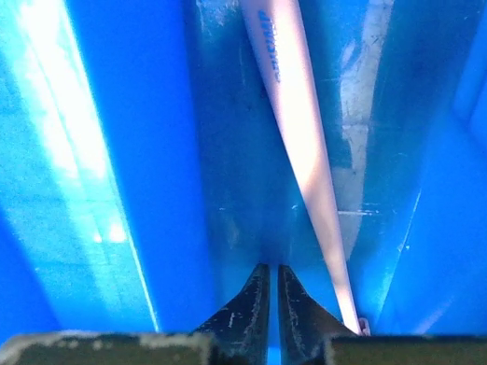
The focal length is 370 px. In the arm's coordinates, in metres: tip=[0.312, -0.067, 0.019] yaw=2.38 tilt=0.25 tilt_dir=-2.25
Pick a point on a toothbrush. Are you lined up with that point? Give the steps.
Toothbrush: pixel (273, 21)
Going straight down, the gripper lands at: (275, 262)
Error right in the picture ~ 0.001 m
Error up in the picture ~ 0.091 m
Picture right, in the arm's axes = (cos(yaw), sin(yaw)) = (cos(2.38), sin(2.38)) = (-0.724, 0.690)
Picture up, in the arm's axes = (-sin(yaw), cos(yaw)) = (-0.690, -0.724)
Move = error right * picture right + error up * picture up = 0.001 * (-0.724, 0.690) + 0.091 * (-0.690, -0.724) = (-0.064, -0.065) m
New position = tip + move = (0.312, -0.067) + (-0.064, -0.065) = (0.248, -0.132) m
Distance to move = sqrt((-0.064)**2 + (-0.065)**2) = 0.091 m
Lined up (within 0.02 m)? 0.091 >= 0.02, so no
